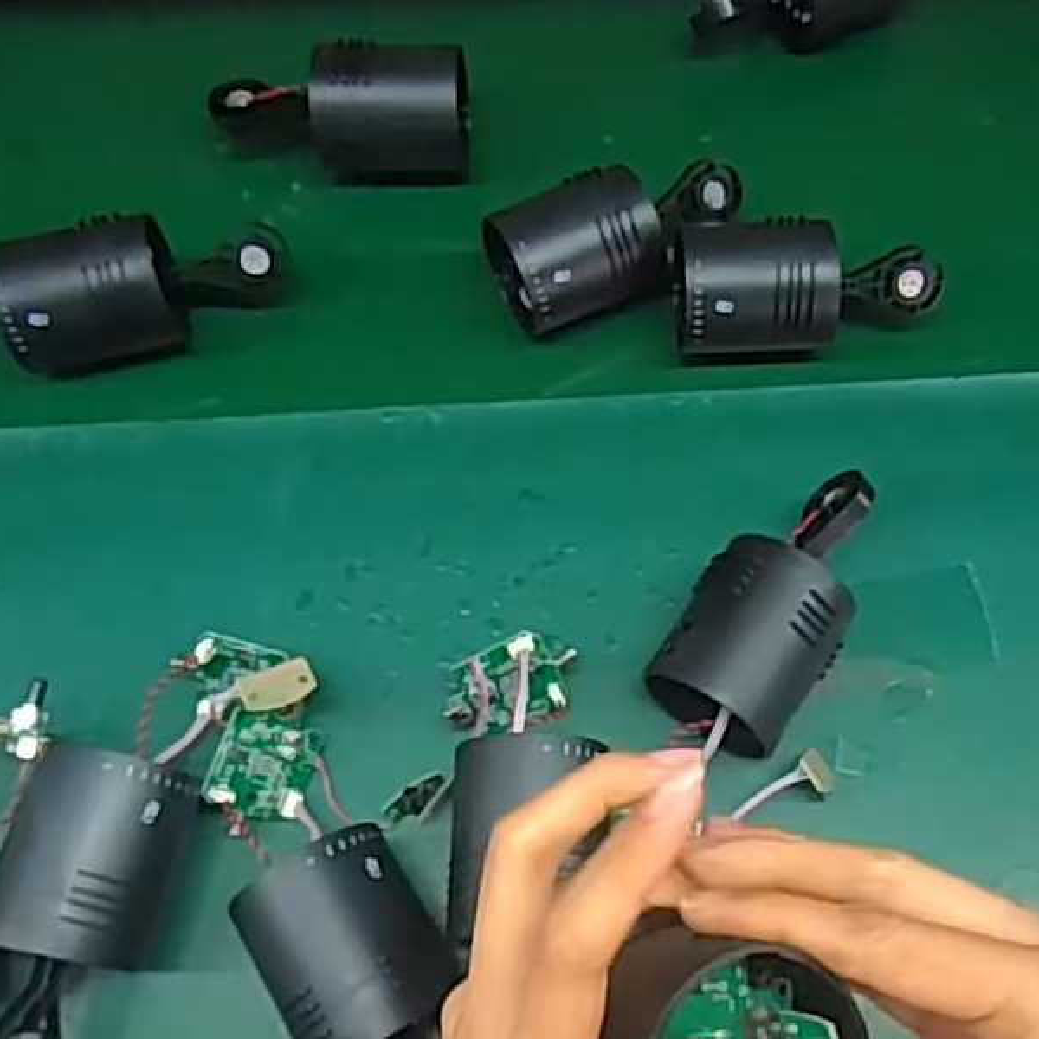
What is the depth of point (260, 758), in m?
0.400
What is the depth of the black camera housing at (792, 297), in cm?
48.5
